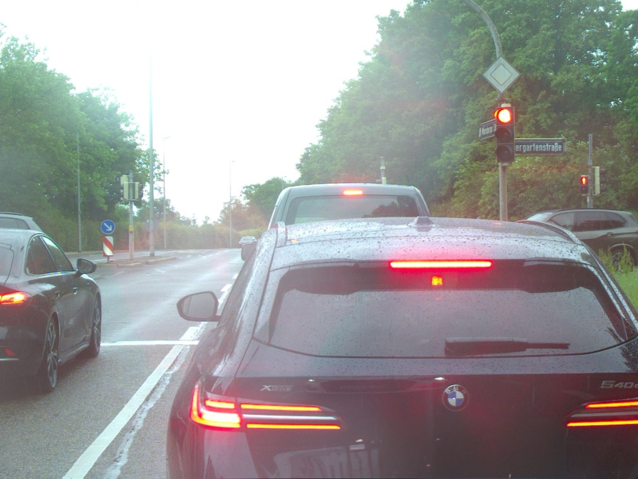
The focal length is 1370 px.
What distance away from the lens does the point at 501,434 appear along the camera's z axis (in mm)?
4164

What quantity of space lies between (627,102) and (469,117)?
8959mm

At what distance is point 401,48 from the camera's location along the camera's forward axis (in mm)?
67527

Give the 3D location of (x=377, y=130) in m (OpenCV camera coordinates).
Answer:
(2.86, -5.33, 67.18)

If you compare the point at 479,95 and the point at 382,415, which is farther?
the point at 479,95

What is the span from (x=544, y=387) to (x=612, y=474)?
13.2 inches

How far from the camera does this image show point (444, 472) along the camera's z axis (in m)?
4.13

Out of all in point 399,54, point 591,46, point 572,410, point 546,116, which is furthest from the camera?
point 399,54

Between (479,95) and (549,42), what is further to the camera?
(479,95)

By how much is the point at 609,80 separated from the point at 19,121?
37781 mm

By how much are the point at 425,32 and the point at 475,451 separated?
6304 cm

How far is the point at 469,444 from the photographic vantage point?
164 inches

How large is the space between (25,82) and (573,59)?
3391 centimetres

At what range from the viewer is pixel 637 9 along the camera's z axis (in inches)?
2045

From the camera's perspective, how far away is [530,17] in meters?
60.1

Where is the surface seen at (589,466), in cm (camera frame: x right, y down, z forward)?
(82, 68, 412)

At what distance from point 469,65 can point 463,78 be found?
5784 millimetres

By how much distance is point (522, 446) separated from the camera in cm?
407

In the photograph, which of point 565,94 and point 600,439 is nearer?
point 600,439

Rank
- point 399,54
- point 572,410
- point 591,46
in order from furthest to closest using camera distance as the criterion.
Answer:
point 399,54
point 591,46
point 572,410

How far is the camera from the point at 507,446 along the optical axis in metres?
4.09

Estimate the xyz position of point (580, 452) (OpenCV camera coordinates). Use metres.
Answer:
(0.79, 0.64, 4.14)

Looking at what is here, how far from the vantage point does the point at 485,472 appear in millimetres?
4124
